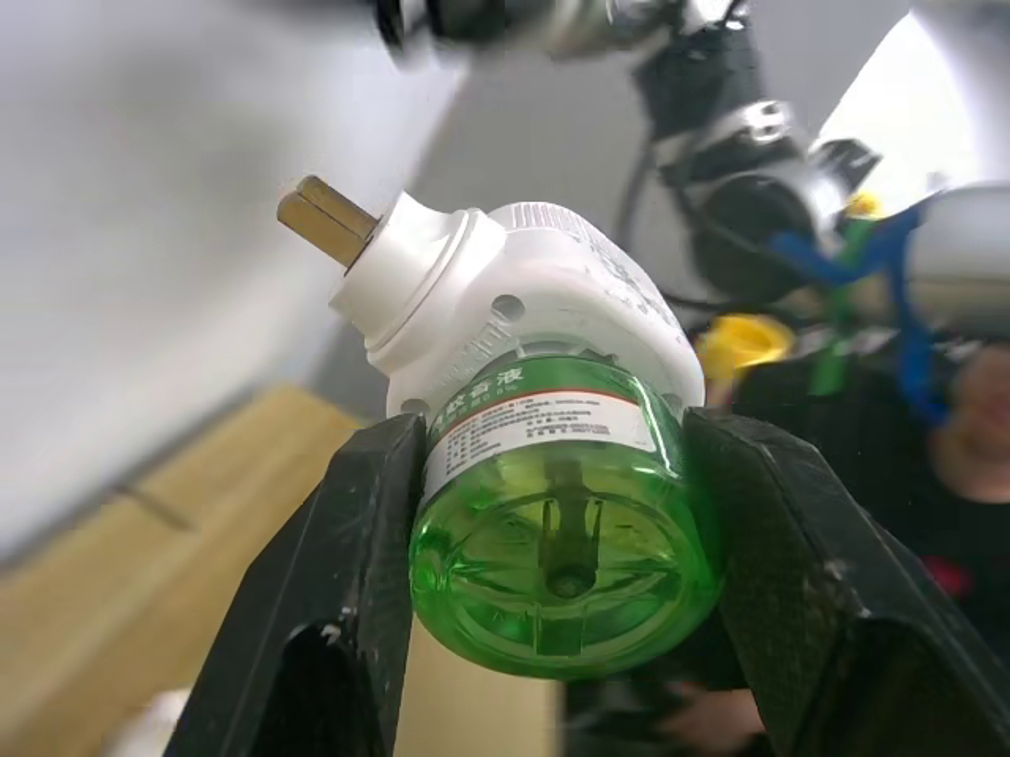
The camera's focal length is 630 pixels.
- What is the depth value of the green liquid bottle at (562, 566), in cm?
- 7.9cm
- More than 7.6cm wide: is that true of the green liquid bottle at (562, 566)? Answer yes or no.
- no
